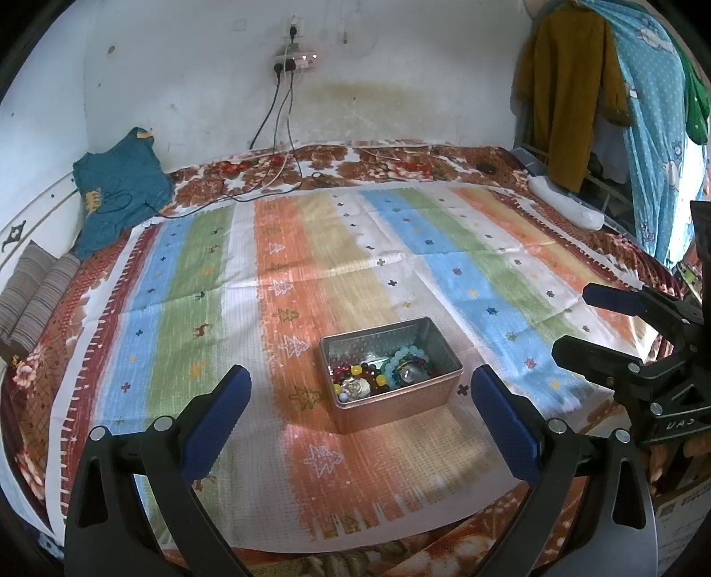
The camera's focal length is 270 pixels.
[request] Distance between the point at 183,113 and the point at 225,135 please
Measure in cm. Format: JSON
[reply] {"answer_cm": 22.4}
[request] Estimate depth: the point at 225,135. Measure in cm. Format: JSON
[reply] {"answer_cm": 87.4}
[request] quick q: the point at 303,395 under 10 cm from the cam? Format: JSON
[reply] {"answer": false}
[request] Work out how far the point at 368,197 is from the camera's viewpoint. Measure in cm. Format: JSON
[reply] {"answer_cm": 77.3}
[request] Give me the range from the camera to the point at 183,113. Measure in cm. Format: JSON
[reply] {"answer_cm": 74.4}
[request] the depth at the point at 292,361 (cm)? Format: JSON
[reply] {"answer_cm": 34.3}
